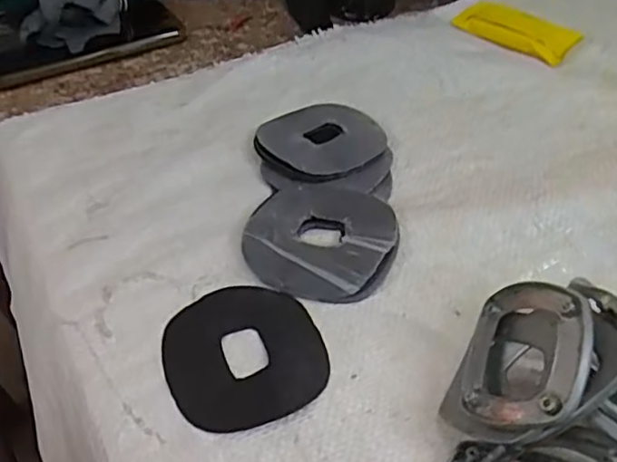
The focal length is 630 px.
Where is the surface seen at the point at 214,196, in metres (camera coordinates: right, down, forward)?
(-0.059, -0.022, 0.396)

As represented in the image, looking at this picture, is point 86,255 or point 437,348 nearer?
point 437,348

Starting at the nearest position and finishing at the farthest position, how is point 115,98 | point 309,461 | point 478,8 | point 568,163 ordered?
point 309,461, point 568,163, point 115,98, point 478,8

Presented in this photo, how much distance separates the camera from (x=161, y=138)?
446 mm

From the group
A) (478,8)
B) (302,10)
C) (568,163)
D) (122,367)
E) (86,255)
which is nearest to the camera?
(122,367)

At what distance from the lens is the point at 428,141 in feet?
1.451

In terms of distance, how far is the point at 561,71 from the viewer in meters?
0.501

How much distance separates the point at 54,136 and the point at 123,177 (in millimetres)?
65

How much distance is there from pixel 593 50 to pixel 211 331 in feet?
1.314

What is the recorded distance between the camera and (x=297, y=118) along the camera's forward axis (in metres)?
0.453

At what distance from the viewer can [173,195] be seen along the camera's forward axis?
39.5cm

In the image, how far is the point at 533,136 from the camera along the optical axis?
444mm

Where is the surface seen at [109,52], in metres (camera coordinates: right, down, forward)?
(-0.167, -0.150, 0.524)

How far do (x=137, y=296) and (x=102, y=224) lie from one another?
0.066 m

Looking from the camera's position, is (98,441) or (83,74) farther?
(83,74)

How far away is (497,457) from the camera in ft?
0.848

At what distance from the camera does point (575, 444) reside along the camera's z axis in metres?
0.249

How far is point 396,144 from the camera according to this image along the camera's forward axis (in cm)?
44.0

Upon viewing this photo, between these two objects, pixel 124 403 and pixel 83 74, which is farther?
pixel 83 74

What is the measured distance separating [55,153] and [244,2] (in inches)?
11.17

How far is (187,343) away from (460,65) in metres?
0.322

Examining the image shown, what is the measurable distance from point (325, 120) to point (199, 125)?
0.093 meters

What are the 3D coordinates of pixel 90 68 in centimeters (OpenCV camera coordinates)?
(-18.0, -13.4, 51.7)
